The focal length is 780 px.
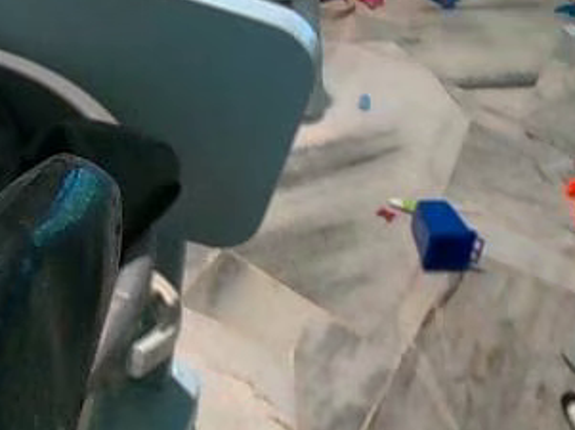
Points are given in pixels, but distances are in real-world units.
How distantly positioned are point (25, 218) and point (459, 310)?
1115 mm

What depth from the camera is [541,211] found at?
132.0 cm

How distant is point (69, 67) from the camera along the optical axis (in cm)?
47.8

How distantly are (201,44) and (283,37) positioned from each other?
0.051 m

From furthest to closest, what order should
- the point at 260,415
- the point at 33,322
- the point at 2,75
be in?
the point at 260,415, the point at 2,75, the point at 33,322

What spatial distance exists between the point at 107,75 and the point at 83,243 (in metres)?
0.411

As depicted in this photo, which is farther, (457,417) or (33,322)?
(457,417)

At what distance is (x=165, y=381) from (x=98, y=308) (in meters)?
0.588

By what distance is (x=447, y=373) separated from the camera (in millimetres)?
1070

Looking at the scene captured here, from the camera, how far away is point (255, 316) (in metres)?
1.085

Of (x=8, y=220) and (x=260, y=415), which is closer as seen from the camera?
(x=8, y=220)

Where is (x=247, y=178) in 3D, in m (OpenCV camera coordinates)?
(-0.026, -0.024, 0.502)

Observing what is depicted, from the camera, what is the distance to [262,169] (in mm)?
496

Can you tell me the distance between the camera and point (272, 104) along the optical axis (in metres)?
0.471

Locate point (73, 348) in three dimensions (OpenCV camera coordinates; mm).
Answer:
(-23, 14, 85)

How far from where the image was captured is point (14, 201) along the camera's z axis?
3.20 inches

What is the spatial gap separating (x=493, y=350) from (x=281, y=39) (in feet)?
2.551

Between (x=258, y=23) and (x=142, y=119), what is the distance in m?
0.102

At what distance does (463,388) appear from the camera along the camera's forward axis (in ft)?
3.469

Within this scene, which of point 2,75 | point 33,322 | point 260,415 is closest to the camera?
point 33,322

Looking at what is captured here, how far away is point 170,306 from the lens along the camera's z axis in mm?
419

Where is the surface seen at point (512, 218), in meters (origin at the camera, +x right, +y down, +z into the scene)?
(0.374, 0.006, 1.295)
